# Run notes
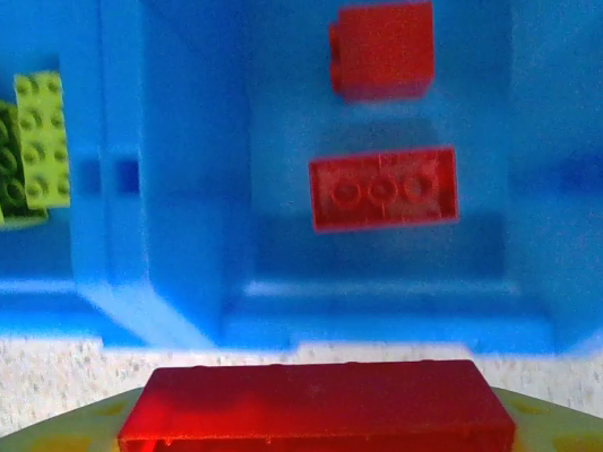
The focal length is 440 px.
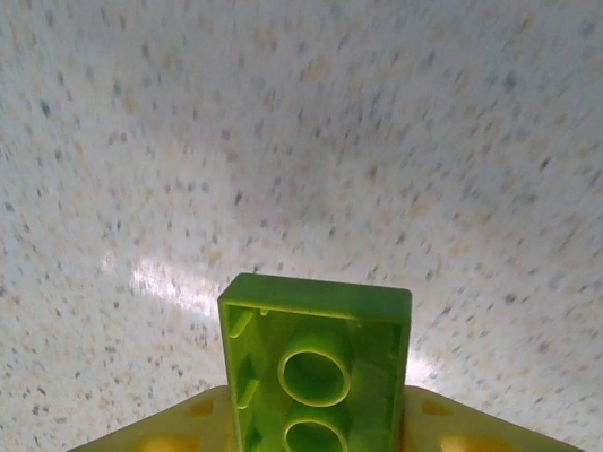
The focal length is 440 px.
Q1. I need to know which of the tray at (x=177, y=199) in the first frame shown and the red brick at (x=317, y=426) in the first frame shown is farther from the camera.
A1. The tray

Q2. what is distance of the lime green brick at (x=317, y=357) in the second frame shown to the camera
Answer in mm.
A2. About 82 millimetres

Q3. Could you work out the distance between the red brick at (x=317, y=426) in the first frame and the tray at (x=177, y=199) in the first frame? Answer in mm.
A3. About 90 millimetres

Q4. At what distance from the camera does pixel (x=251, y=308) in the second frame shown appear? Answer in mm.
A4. About 80 millimetres

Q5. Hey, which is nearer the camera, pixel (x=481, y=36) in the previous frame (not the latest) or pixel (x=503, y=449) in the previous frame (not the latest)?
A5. Pixel (x=503, y=449) in the previous frame (not the latest)

